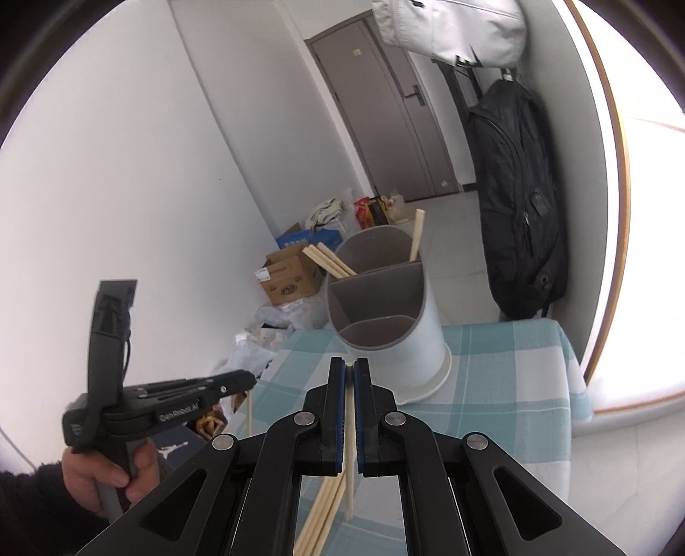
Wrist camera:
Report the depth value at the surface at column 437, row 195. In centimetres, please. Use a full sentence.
The camera sees the surface at column 437, row 195 at a depth of 233.2 cm.

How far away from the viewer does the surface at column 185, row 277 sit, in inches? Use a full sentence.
In this image, the depth of the surface at column 185, row 277 is roughly 38.8 in.

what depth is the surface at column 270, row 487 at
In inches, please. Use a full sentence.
The z-distance from the camera to the surface at column 270, row 487 is 2.0 in.

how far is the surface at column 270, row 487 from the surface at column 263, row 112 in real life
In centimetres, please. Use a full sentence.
The vector from the surface at column 263, row 112 to the surface at column 270, row 487 has a length of 195.1 cm.

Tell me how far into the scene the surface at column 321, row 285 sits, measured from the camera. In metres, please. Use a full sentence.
The surface at column 321, row 285 appears at a camera distance of 1.350 m.

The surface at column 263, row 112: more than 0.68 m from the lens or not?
yes

